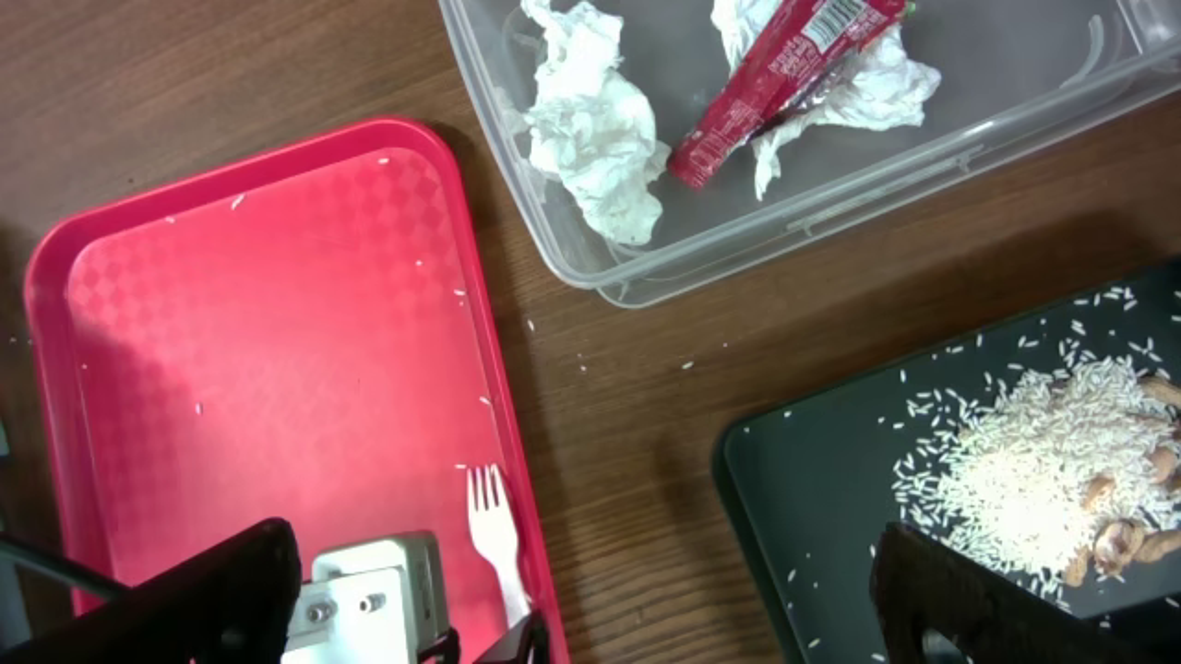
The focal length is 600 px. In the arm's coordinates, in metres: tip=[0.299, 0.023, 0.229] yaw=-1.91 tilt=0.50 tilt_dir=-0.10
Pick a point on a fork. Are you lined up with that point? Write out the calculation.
Fork: at (489, 515)
Where the gripper would land: (644, 419)
Gap right in the picture ~ -0.085 m
Gap up in the picture ~ -0.054 m
Picture right, in the arm's axes = (cos(yaw), sin(yaw)) = (cos(-1.91), sin(-1.91)) = (-0.333, -0.943)
Picture up, in the arm's axes = (-sin(yaw), cos(yaw)) = (0.943, -0.333)
Move = gap right * picture right + gap up * picture up = -0.085 * (-0.333, -0.943) + (-0.054) * (0.943, -0.333) = (-0.023, 0.098) m
Target = tip + move = (0.299, 0.023) + (-0.023, 0.098) = (0.276, 0.121) m
Length of the move = sqrt((-0.023)**2 + 0.098**2) = 0.101 m
Lined up (within 0.02 m)? 0.101 >= 0.02, so no
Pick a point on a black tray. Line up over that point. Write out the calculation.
Black tray: at (805, 478)
Where the gripper would land: (644, 419)
Gap right in the picture ~ 0.085 m
Gap up in the picture ~ -0.030 m
Picture right, in the arm's axes = (cos(yaw), sin(yaw)) = (cos(-1.91), sin(-1.91)) = (-0.333, -0.943)
Picture up, in the arm's axes = (-sin(yaw), cos(yaw)) = (0.943, -0.333)
Move = gap right * picture right + gap up * picture up = 0.085 * (-0.333, -0.943) + (-0.030) * (0.943, -0.333) = (-0.057, -0.070) m
Target = tip + move = (0.299, 0.023) + (-0.057, -0.070) = (0.242, -0.047) m
Length of the move = sqrt((-0.057)**2 + (-0.070)**2) = 0.090 m
Lined up before moving (within 0.02 m)? 0.090 >= 0.02, so no
